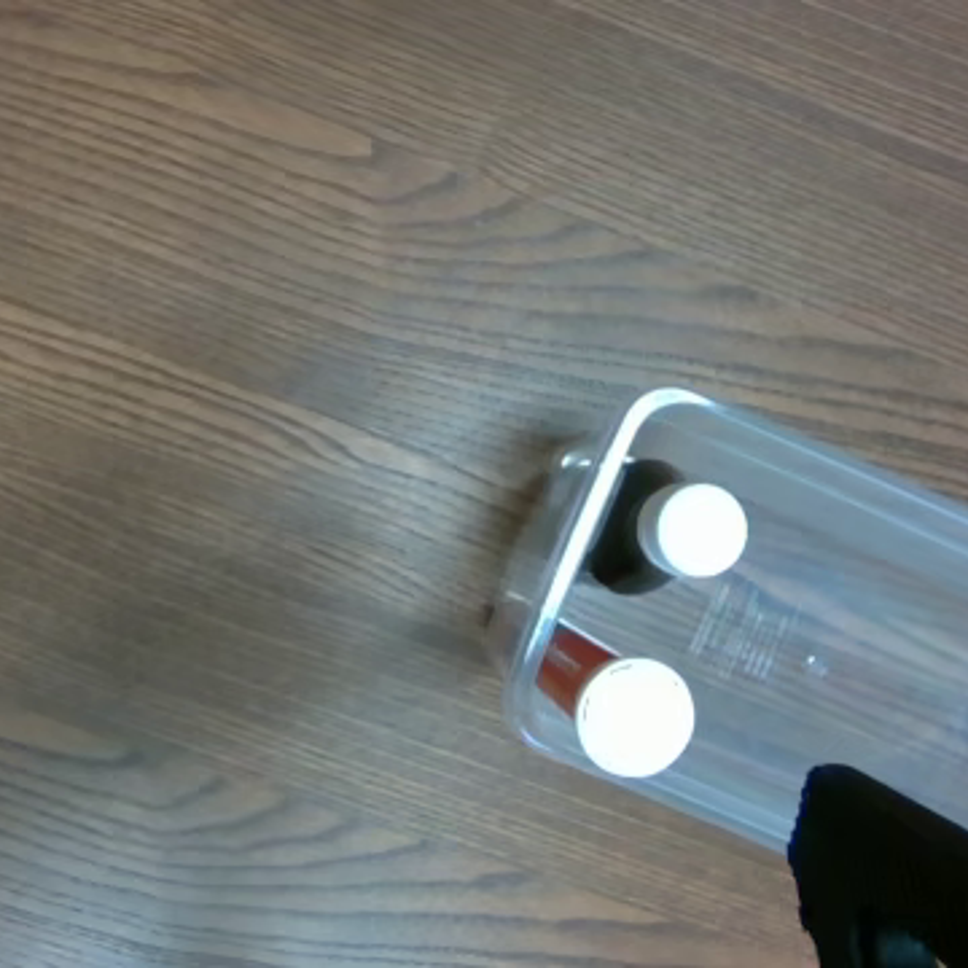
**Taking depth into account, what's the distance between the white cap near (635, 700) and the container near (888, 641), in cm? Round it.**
approximately 23 centimeters

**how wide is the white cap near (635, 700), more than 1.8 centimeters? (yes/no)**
yes

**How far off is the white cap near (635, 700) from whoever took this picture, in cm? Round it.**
approximately 25 centimeters

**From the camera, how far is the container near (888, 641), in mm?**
approximately 402 millimeters

